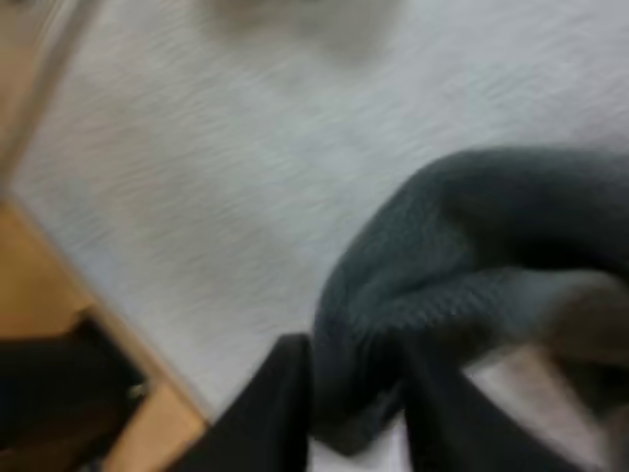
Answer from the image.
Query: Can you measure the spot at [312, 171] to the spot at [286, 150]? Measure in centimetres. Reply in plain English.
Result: distance from the spot at [312, 171] to the spot at [286, 150] is roughly 2.2 cm
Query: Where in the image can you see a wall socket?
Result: I can't answer that: there isn't a wall socket in the photo.
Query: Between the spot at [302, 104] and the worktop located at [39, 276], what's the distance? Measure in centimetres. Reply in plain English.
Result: The distance separating the spot at [302, 104] and the worktop located at [39, 276] is roughly 24.5 cm.
